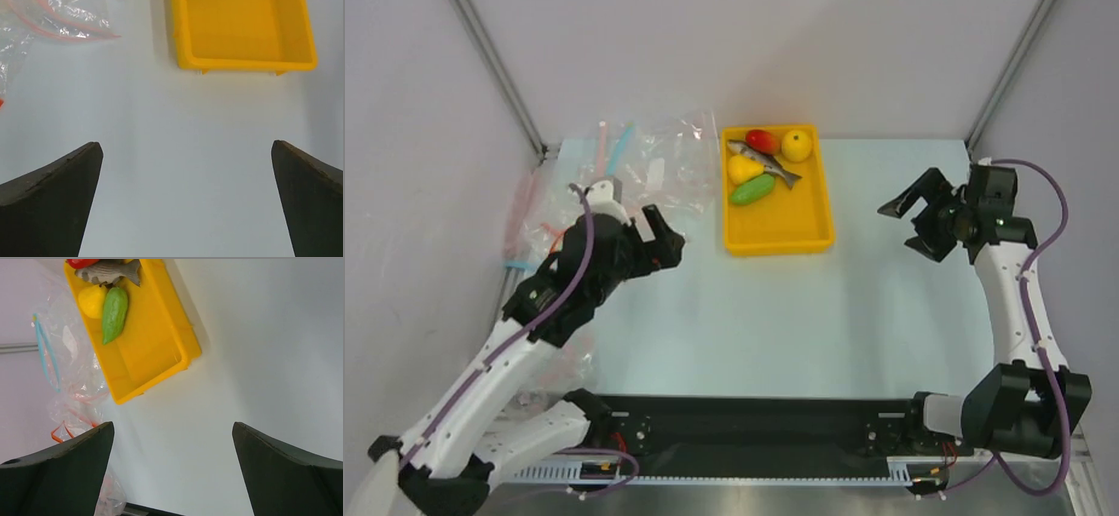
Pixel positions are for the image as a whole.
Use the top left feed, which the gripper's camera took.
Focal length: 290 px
### my fingertips and the tray near (247, 27), less than 30 cm apart?
a: Yes b: No
b

